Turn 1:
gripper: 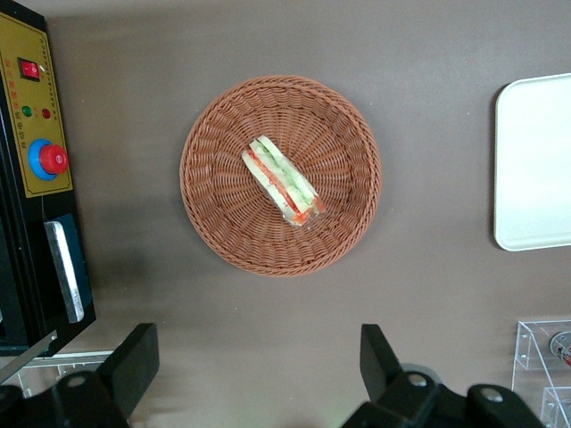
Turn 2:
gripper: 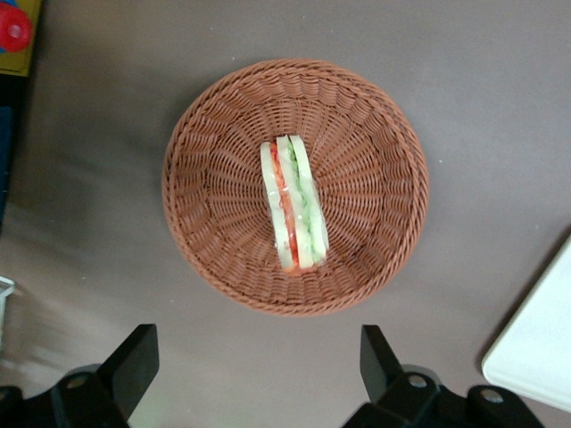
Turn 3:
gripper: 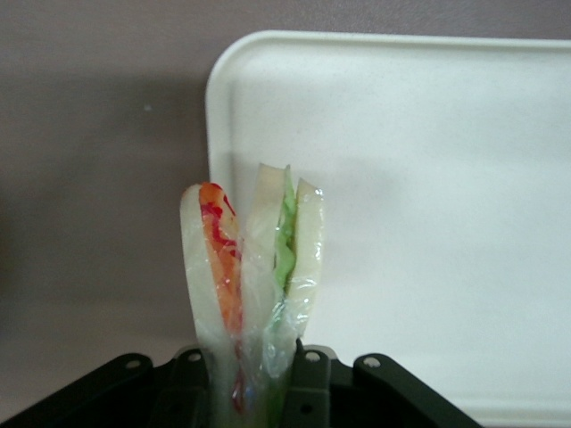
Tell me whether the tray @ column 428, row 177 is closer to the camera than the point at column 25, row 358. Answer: Yep.
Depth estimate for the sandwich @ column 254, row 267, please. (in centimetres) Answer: Looks like 12.5 centimetres.
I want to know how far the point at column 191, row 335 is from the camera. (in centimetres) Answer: About 24.8 centimetres from the camera.
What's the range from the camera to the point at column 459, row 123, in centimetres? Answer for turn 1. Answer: Looks like 52.5 centimetres.
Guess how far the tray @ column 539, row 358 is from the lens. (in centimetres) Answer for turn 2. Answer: 47.4 centimetres, roughly.
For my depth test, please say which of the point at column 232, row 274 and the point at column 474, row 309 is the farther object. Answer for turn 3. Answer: The more distant is the point at column 474, row 309.
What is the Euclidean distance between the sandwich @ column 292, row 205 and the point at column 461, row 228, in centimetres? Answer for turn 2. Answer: Around 22.8 centimetres.
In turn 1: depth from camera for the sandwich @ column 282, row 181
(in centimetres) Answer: It's roughly 46.0 centimetres from the lens.
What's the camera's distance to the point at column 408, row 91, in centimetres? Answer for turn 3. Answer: It's roughly 18.1 centimetres from the lens.
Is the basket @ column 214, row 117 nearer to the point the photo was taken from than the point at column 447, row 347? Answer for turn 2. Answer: Yep.
